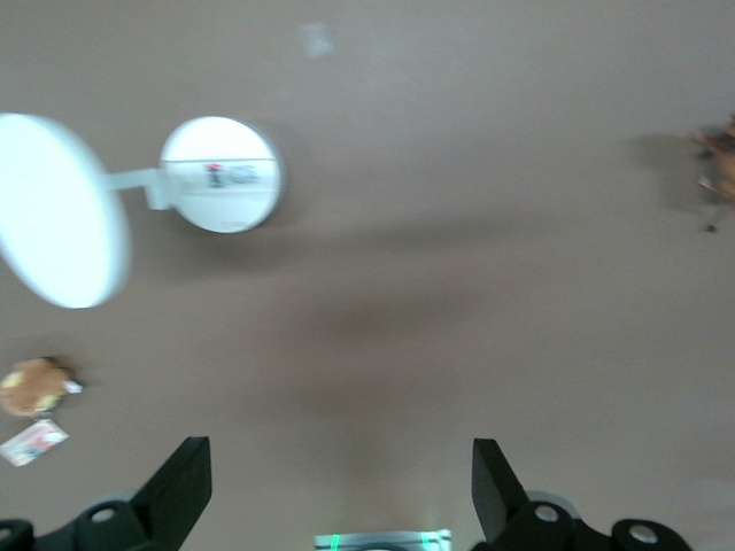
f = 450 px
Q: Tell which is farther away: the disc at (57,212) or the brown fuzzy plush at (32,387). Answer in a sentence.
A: The brown fuzzy plush is more distant.
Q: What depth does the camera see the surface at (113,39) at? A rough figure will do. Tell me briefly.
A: 45 centimetres.
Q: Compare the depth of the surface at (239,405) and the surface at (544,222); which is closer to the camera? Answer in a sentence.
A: The surface at (544,222) is closer.
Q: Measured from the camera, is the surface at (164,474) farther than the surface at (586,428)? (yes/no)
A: no
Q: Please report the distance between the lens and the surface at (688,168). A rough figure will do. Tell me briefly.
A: 47 centimetres or so.
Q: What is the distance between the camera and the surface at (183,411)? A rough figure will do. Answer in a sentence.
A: The depth is 59 centimetres.
